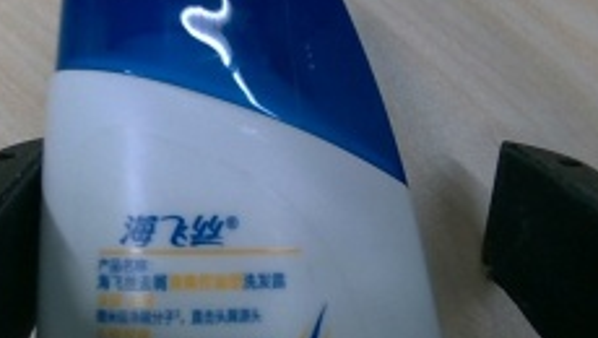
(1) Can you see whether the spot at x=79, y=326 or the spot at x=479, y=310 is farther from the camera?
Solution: The spot at x=479, y=310
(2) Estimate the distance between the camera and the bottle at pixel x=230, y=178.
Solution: Roughly 7.2 cm
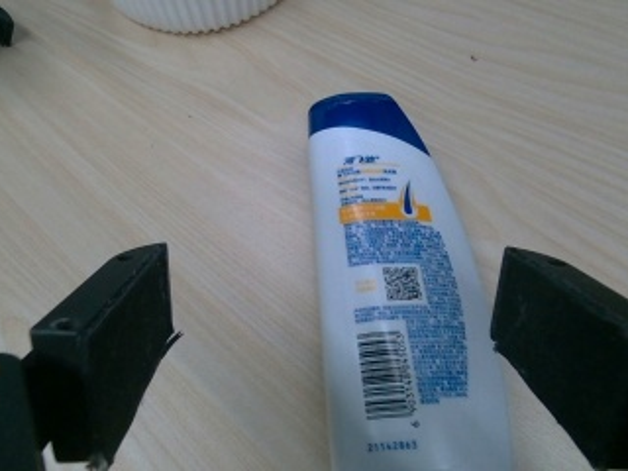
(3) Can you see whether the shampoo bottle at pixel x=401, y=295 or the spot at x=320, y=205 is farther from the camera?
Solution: The spot at x=320, y=205
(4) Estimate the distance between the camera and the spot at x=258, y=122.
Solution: Roughly 23.7 cm
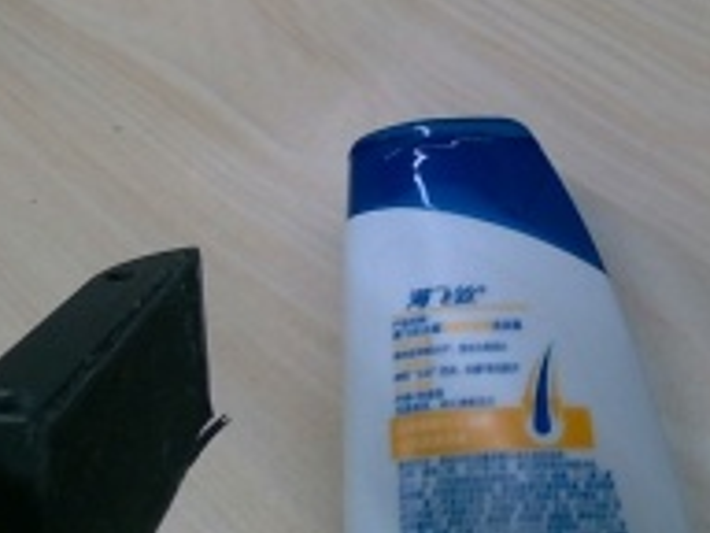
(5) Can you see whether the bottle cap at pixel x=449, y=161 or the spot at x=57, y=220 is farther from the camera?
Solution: The spot at x=57, y=220
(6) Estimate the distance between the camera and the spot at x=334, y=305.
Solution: Roughly 19.1 cm
